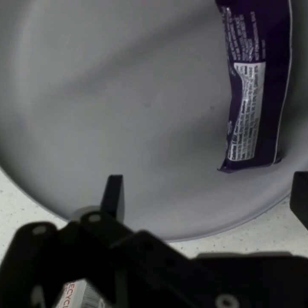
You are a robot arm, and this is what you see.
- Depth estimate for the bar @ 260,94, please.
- Looks like 19.3 centimeters.
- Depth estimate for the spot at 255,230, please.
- Looks like 29.6 centimeters.
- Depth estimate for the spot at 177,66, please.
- Looks like 21.6 centimeters.
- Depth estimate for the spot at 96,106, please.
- Looks like 23.1 centimeters.
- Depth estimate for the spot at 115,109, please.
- Looks like 23.2 centimeters.
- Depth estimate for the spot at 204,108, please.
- Looks like 23.1 centimeters.
